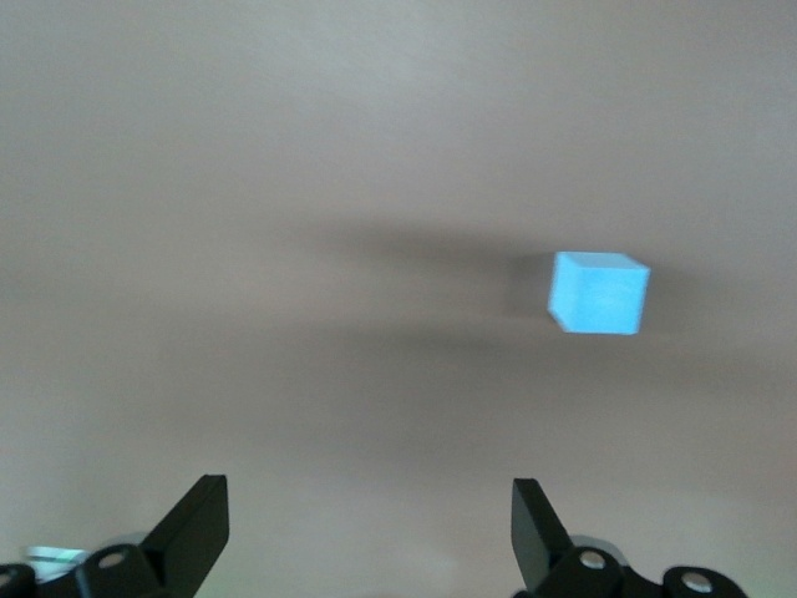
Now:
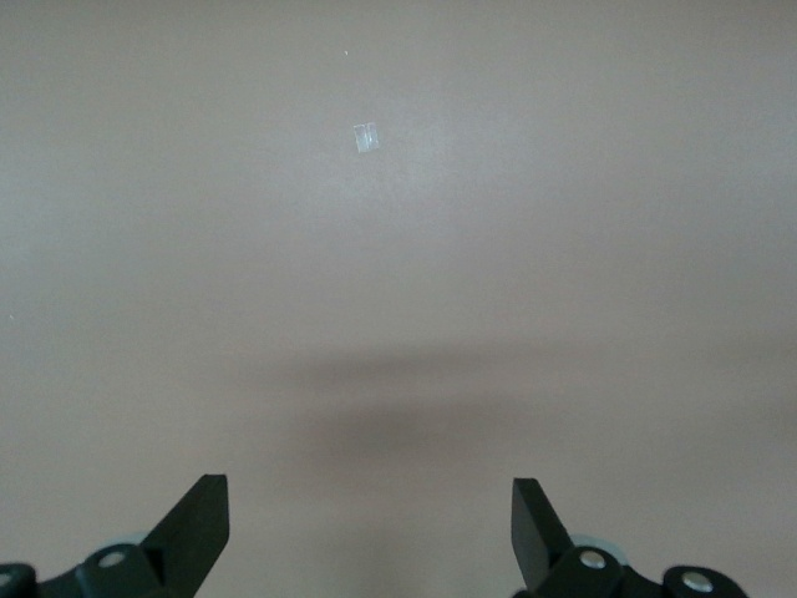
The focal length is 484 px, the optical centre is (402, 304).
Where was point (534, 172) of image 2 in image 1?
[278, 68]
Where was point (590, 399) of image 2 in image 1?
[324, 357]
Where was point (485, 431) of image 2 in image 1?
[202, 370]
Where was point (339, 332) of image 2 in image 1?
[30, 228]
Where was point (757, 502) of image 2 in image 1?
[487, 487]
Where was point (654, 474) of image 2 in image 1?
[385, 444]
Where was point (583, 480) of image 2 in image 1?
[308, 438]
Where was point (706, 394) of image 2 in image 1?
[454, 374]
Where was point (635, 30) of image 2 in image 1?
out of view
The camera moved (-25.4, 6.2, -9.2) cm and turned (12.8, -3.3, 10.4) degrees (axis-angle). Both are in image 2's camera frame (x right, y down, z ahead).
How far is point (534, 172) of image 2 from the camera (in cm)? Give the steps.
In image 1: (278, 68)
Lens distortion: small
Corrected for the turn = (278, 68) rotated by (-12.8, 3.3, -10.4) degrees = (287, 213)
Parallax in x = 287 - 534 = -247 px
Pixels from centre = 287 - 402 = -115 px
Depth = (focal length × move right - pixels from centre × move ahead) / parallax = (484 × (-25.4) - (-115) × (-9.2)) / (-247) = (-12293.6 - 1058) / (-247) = -13351.6 / (-247) = 54.1 cm
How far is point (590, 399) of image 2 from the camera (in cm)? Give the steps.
In image 1: (324, 357)
Lens distortion: small
Corrected for the turn = (324, 357) rotated by (-12.8, 3.3, -10.4) degrees = (370, 481)
Parallax in x = 370 - 590 = -220 px
Pixels from centre = 370 - 402 = -32 px
Depth = (focal length × move right - pixels from centre × move ahead) / parallax = (484 × (-25.4) - (-32) × (-9.2)) / (-220) = (-12293.6 - 294.4) / (-220) = -12588 / (-220) = 57.2 cm
